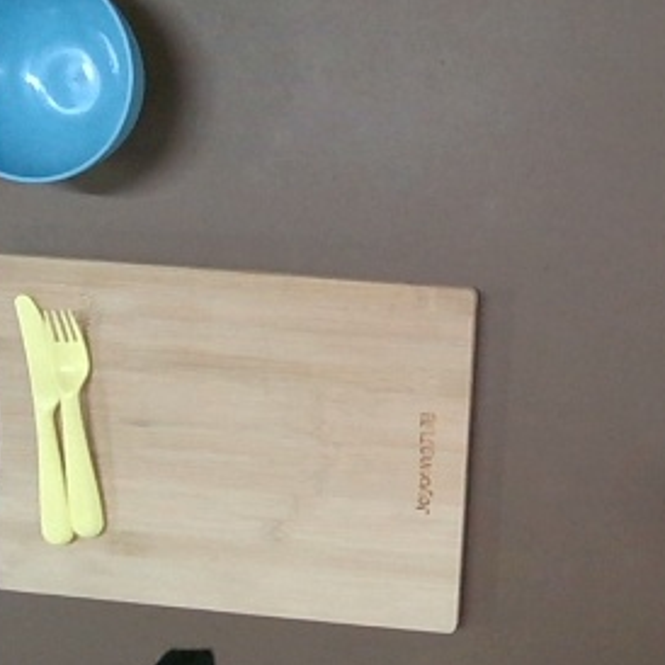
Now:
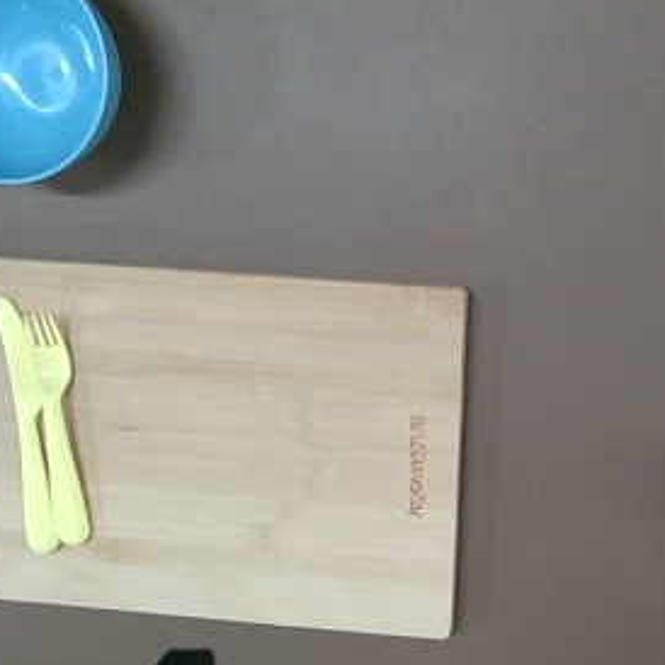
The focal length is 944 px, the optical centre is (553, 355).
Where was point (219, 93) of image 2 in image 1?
[239, 97]
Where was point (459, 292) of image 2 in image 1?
[469, 293]
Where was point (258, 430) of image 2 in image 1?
[271, 426]
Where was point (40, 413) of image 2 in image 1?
[57, 408]
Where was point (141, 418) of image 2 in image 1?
[157, 413]
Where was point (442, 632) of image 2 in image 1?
[448, 626]
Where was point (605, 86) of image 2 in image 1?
[613, 94]
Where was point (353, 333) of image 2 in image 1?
[365, 332]
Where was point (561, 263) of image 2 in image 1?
[569, 265]
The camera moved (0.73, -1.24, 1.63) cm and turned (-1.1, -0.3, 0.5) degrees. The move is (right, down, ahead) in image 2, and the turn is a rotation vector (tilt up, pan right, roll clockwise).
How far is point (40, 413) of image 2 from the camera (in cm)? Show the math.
In image 1: (57, 408)
Lens distortion: small
With the camera's turn undone = (57, 408) rotated by (1.1, 0.3, -0.5) degrees = (64, 394)
Shift in x = 64 − 40 = 24 px
Pixels from centre = 64 − 553 = -489 px
Depth = (focal length × move right − pixels from centre × move ahead) ÷ shift = (944 × 0.73 − (-489) × 1.63) ÷ 24 = (689.12 − (-797.07)) ÷ 24 = 1486.19 ÷ 24 = 61.9 cm
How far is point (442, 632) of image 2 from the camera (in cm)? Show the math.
In image 1: (448, 626)
Lens distortion: small
With the camera's turn undone = (448, 626) rotated by (1.1, 0.3, -0.5) degrees = (456, 607)
Shift in y = 607 − 632 = -25 px
Pixels from centre = 607 − 355 = 252 px
Depth = (focal length × move down − pixels from centre × move ahead) ÷ shift = (944 × (-1.24) − 252 × 1.63) ÷ (-25) = (-1170.56 − 410.76) ÷ (-25) = -1581.32 ÷ (-25) = 63.3 cm
